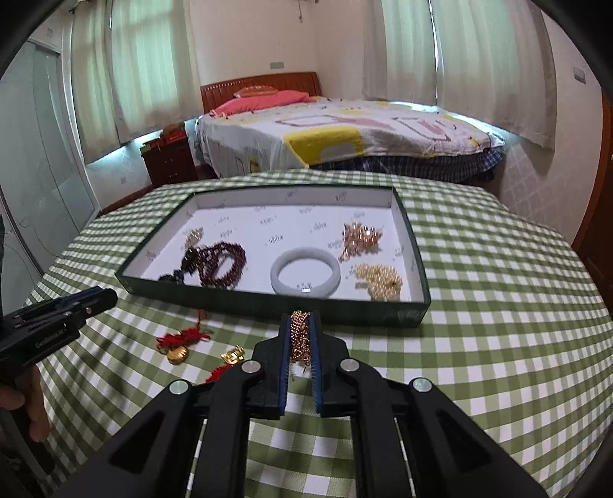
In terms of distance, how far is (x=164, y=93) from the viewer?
1552mm

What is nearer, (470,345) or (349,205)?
(470,345)

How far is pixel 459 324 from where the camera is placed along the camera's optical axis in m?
0.171

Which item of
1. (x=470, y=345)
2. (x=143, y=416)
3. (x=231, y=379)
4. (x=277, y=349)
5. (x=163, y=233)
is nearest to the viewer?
(x=143, y=416)

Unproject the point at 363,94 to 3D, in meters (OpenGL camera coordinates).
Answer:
(0.613, 1.580, -1.716)

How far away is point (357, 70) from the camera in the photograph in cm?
166.1

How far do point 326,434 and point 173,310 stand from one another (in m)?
0.188

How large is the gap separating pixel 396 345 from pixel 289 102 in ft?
7.292

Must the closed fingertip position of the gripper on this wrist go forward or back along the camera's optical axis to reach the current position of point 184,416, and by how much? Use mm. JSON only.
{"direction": "back", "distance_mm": 80}

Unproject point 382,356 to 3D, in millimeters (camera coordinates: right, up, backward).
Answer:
(65, -72, -164)

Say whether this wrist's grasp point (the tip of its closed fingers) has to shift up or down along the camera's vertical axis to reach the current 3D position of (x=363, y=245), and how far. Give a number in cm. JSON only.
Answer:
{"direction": "up", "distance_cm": 5.7}

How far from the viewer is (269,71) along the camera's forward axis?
6.445 feet

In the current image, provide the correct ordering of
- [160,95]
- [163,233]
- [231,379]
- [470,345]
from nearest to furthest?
[231,379], [470,345], [163,233], [160,95]

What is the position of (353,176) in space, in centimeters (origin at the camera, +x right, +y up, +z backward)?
(12.0, 18.9, -47.6)

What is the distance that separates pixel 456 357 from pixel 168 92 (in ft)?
8.707

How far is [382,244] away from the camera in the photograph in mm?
263

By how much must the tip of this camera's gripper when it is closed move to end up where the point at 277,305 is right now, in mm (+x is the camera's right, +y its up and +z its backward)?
(-18, 3, -55)

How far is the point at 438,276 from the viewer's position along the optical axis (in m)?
0.217

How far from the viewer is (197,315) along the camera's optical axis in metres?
0.212

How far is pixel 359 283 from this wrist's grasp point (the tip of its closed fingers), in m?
0.111

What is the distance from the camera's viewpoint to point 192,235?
30.1cm

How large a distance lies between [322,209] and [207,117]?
6.962ft

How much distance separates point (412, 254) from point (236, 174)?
90.5 cm

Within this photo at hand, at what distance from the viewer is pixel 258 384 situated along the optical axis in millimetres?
69

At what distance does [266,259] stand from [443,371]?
20.9cm

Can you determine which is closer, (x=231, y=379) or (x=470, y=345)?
(x=231, y=379)

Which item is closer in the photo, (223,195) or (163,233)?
(163,233)
